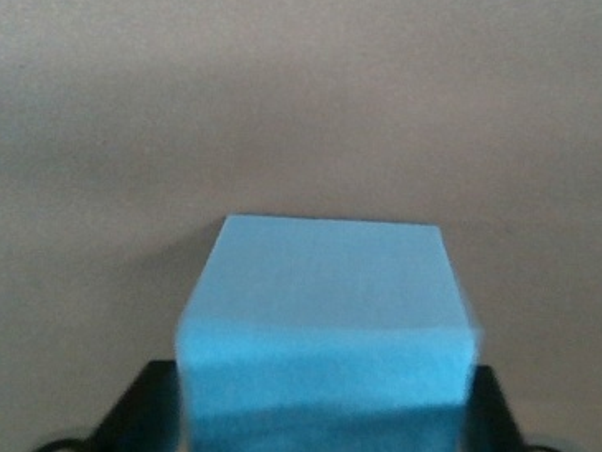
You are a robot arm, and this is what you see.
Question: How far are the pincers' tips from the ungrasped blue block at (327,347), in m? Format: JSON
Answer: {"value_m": 0.044}

